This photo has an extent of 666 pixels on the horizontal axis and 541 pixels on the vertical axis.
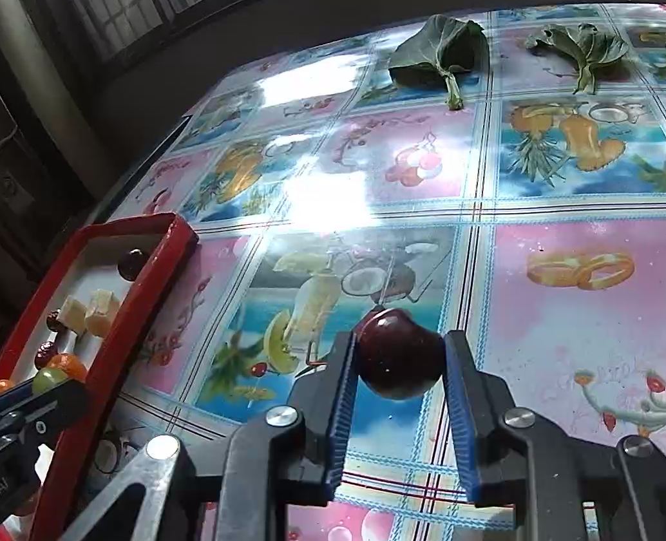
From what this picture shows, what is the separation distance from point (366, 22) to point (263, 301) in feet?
3.910

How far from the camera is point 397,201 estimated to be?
24.3 centimetres

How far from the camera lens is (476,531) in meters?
0.112

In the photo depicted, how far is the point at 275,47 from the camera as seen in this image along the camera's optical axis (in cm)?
125.4

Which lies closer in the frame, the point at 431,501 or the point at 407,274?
the point at 431,501

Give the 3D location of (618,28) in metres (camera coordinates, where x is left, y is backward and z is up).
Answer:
(-0.293, -0.280, 0.258)

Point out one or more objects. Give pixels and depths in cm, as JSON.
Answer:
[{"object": "dark plum", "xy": [400, 362], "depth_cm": 11.1}, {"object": "patterned tablecloth", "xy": [595, 180], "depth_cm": 18.9}]

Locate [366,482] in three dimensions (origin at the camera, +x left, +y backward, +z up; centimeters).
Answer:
(-1.1, -14.2, -8.5)

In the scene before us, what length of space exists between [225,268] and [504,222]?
184mm

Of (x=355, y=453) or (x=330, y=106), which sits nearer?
(x=355, y=453)

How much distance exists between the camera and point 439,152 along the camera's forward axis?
260 millimetres

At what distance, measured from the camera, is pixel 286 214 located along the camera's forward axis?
11.11 inches

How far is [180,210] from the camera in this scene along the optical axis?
36.7 cm

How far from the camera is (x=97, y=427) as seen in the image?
0.695 feet

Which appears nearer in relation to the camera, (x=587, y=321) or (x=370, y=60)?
(x=587, y=321)

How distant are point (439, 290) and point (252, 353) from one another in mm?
105

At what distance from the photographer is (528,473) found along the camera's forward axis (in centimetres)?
6.2

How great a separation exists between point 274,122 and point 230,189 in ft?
0.386
